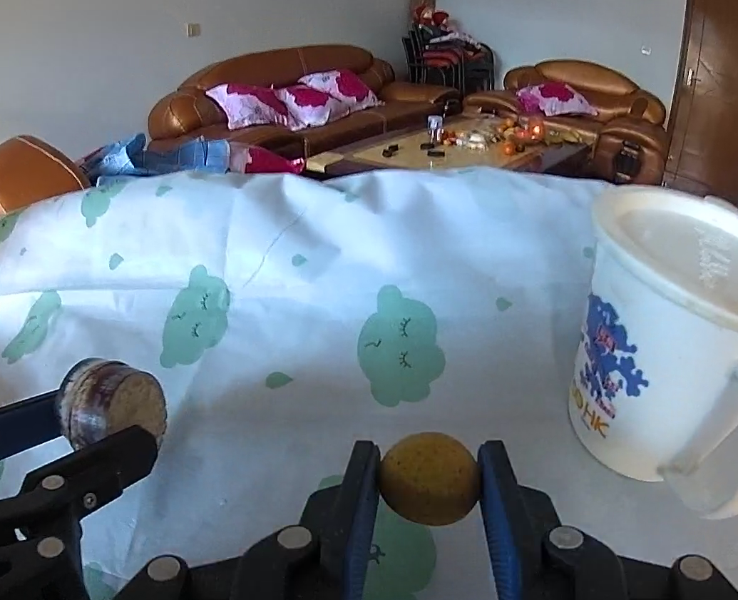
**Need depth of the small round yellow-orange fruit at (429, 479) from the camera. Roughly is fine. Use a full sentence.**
In this image, the depth of the small round yellow-orange fruit at (429, 479) is roughly 4 in.

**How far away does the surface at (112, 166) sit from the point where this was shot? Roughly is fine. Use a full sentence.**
The surface at (112, 166) sits 44 in from the camera.

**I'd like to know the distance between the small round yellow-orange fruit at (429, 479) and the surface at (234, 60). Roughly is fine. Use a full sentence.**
Taking depth into account, the small round yellow-orange fruit at (429, 479) and the surface at (234, 60) are 116 in apart.

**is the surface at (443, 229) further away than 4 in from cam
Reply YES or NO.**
YES.

